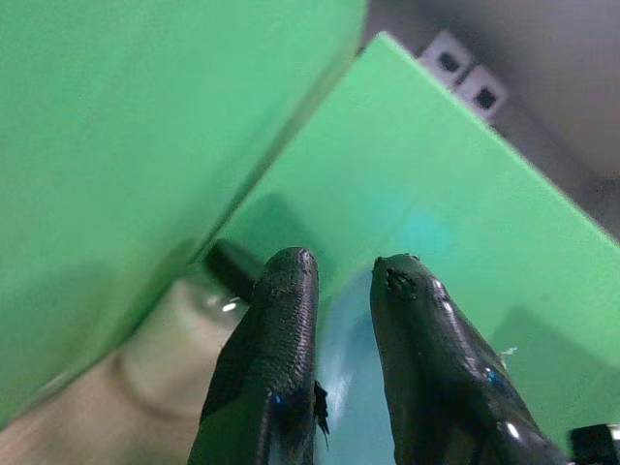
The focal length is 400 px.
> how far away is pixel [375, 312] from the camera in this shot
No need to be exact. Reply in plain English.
The camera is 86 millimetres from pixel [375, 312].
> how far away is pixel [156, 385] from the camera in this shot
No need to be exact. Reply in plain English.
The camera is 382 millimetres from pixel [156, 385].
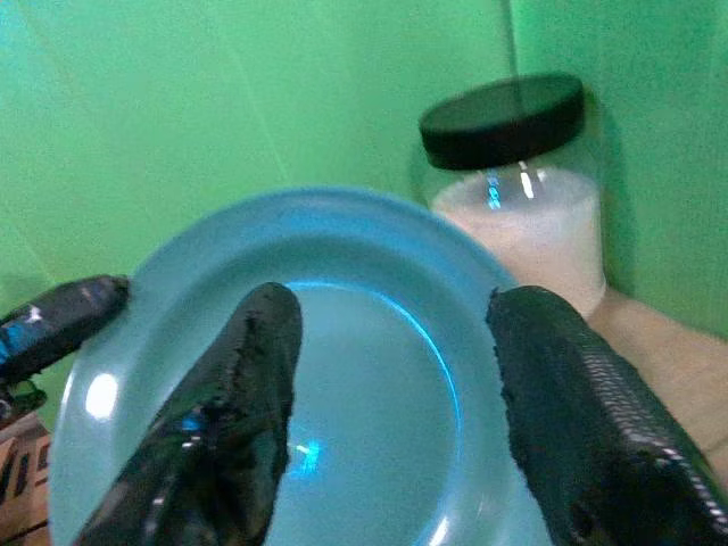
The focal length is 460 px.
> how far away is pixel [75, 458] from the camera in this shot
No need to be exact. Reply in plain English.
The camera is 218 millimetres from pixel [75, 458].
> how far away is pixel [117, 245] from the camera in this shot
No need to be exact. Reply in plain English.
The camera is 345 millimetres from pixel [117, 245].
